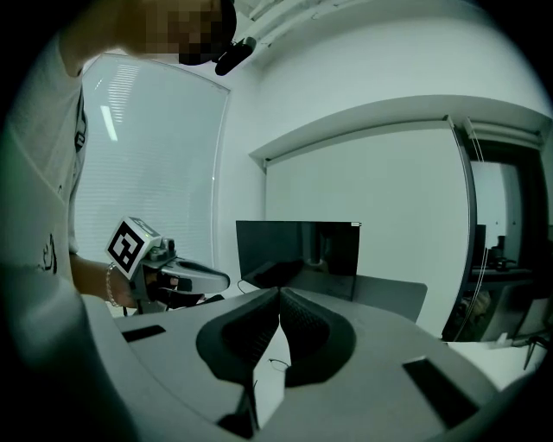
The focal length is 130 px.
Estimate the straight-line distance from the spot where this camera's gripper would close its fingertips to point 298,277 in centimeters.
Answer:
44.9

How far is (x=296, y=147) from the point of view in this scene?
2.933 ft

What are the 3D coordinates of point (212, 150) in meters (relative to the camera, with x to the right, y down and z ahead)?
(-0.497, -0.543, 0.845)

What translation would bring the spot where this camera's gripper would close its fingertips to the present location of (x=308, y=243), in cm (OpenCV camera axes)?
(11.5, 2.0, 36.5)

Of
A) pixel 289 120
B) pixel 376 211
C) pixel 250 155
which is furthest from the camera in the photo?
pixel 250 155

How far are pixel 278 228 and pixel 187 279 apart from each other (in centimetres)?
42.5

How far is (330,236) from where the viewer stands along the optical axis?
41.6 cm

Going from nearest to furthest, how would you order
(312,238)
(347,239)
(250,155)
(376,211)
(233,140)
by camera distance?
1. (347,239)
2. (312,238)
3. (376,211)
4. (233,140)
5. (250,155)

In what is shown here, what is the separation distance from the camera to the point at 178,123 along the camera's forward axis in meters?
0.641

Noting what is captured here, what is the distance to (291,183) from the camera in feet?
3.066

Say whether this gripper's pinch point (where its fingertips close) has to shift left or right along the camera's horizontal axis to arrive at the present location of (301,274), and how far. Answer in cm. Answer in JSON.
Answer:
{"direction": "right", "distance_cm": 9.7}

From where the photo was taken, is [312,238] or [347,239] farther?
[312,238]

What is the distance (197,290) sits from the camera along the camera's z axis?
15.8cm

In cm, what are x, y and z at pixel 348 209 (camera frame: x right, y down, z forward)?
(38.4, -7.6, 66.8)

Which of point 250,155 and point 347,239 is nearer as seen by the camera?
point 347,239

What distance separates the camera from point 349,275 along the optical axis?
38.2 cm

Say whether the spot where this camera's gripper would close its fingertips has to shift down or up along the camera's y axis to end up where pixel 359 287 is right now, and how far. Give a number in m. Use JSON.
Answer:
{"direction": "down", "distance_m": 0.193}

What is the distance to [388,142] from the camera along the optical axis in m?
0.506

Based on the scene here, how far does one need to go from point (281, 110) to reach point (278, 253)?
1.006 meters

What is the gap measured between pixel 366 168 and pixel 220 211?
97.2 cm

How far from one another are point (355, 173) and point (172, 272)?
0.826 metres

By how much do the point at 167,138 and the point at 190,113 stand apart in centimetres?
27.7

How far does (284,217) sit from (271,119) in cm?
78.0

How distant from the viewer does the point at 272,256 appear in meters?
0.595

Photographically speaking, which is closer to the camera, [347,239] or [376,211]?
[347,239]

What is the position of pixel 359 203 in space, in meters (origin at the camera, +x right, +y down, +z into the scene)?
(0.431, -0.106, 0.627)

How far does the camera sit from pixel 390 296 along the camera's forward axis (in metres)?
0.350
